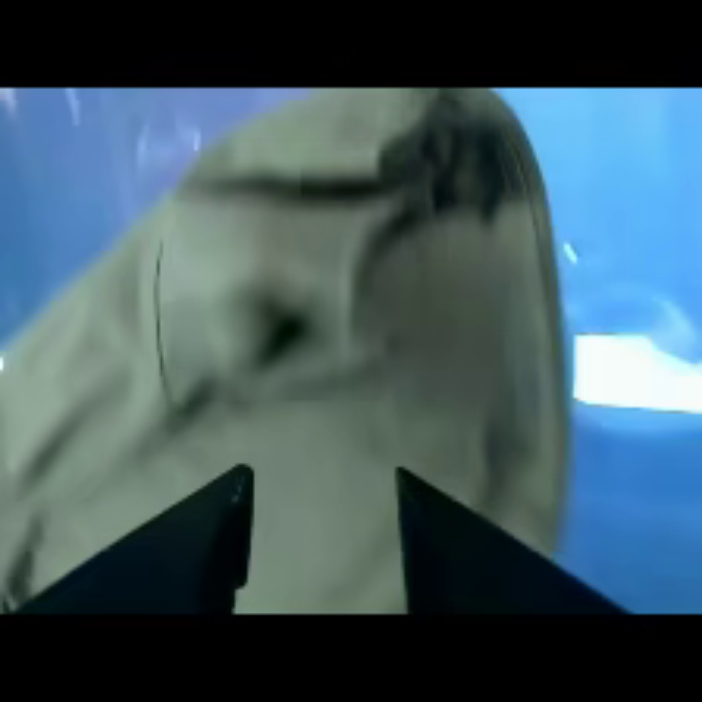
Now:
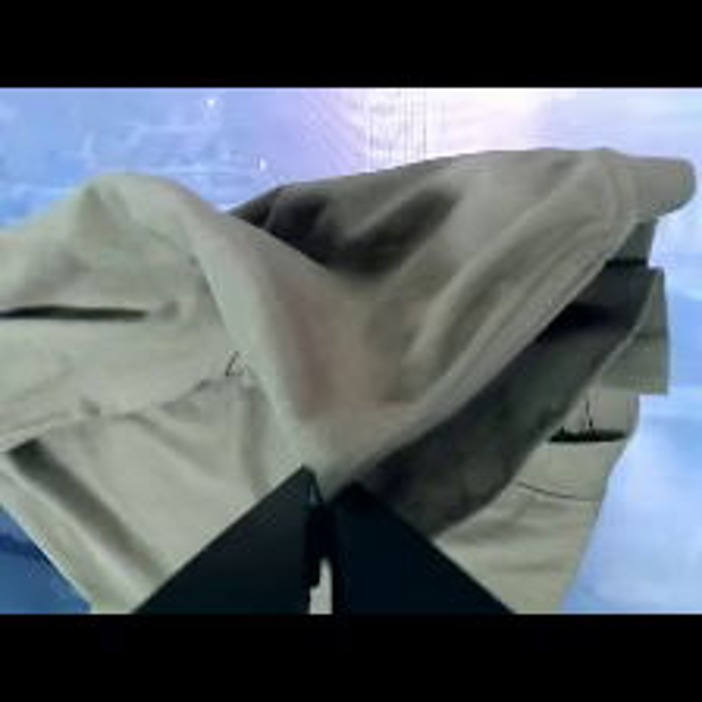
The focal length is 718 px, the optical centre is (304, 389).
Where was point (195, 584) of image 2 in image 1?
on the gripper
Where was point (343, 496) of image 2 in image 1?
on the gripper
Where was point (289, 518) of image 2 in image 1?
on the gripper
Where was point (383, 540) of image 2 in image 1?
on the gripper
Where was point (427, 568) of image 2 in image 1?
on the gripper
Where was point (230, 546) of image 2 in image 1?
on the gripper
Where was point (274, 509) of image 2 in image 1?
on the gripper
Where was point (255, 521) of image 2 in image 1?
on the gripper
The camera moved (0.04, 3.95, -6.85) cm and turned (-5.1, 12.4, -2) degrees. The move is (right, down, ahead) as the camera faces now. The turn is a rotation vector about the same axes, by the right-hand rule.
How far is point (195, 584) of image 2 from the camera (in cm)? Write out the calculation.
In image 1: it moves with the camera, so can't triangulate
Depth ≈ 10.7 cm
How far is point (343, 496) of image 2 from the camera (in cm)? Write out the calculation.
In image 1: it moves with the camera, so can't triangulate
Depth ≈ 14.4 cm
